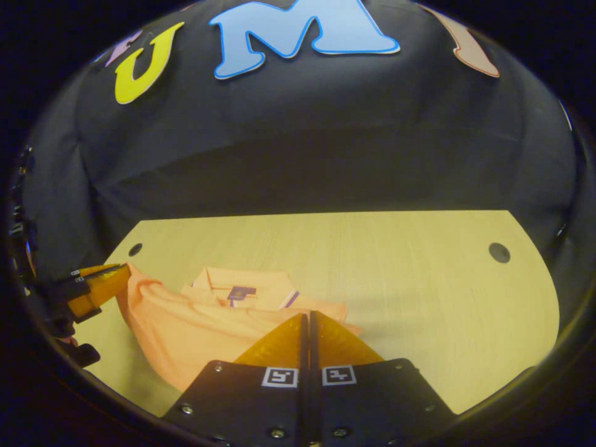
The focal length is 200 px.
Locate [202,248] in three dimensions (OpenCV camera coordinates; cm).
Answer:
(-20.5, 6.0, 39.1)

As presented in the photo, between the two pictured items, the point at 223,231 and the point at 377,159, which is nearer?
the point at 377,159

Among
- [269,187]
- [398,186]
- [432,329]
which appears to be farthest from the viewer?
[269,187]

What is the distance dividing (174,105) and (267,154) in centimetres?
28.9

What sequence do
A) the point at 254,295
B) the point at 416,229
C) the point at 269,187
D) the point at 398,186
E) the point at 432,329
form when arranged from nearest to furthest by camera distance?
the point at 432,329, the point at 254,295, the point at 416,229, the point at 398,186, the point at 269,187

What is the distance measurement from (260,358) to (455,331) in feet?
0.797

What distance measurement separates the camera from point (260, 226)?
428mm

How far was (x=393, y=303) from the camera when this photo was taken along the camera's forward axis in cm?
22.1

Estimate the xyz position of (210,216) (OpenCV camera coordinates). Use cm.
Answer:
(-23.5, -2.1, 50.0)

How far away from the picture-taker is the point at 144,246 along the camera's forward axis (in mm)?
434

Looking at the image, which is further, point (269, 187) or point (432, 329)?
point (269, 187)

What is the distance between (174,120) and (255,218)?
1.146ft

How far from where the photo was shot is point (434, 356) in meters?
0.139

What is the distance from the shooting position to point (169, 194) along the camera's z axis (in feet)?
1.574

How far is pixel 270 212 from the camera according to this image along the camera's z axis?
46.0cm

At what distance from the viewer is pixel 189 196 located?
1.547 feet

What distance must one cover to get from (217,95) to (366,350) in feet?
1.590

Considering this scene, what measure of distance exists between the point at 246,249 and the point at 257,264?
0.053 meters

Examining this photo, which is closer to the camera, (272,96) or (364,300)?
(364,300)

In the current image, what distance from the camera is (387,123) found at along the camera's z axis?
0.957ft

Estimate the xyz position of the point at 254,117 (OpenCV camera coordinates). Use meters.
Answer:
(-0.085, -0.232, 0.329)

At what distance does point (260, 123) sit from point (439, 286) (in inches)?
17.25

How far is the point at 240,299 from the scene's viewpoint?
0.881 ft
